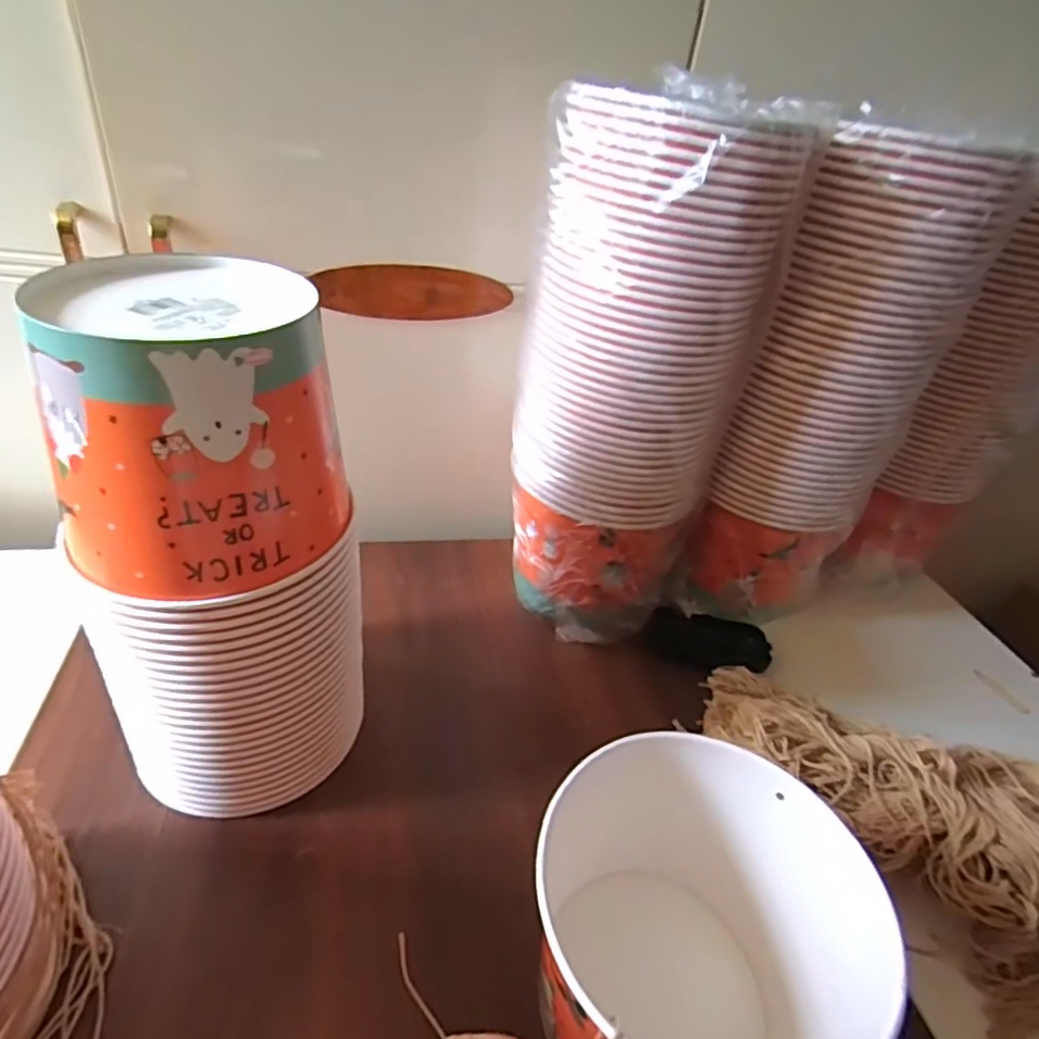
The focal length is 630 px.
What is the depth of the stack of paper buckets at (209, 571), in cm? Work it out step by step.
Endpoints: (156, 256), (252, 816)
Real size ≈ 35.3 cm
Size in pixels = √((252 - 156)² + (816 - 256)²) = 568 px
Distance from the camera = focal length · real size / size in pixels = 630 · 35.3 / 568 = 39.2 cm
